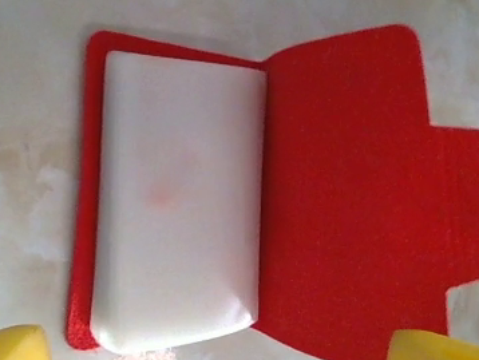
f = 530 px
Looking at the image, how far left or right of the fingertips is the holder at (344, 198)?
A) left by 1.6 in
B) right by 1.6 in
B
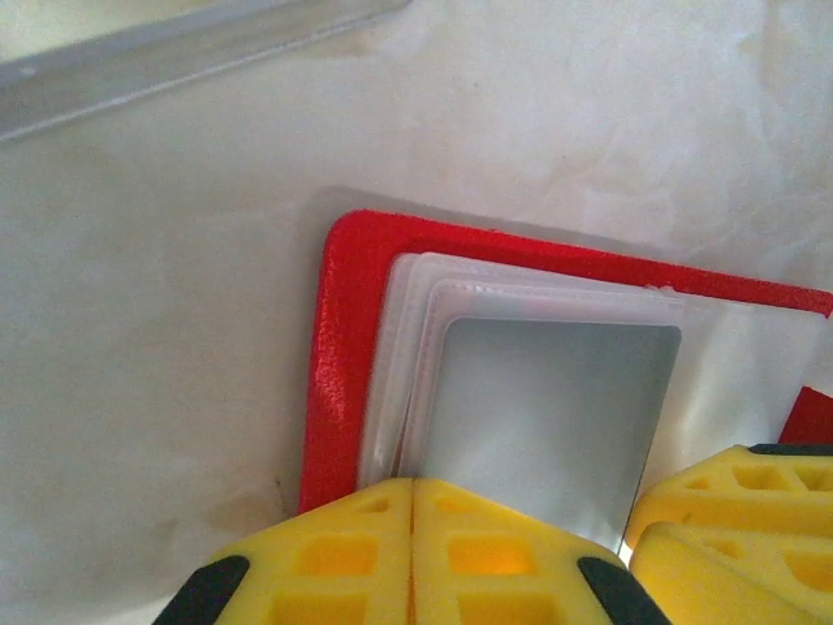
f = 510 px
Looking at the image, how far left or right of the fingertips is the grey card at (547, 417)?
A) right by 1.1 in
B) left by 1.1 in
A
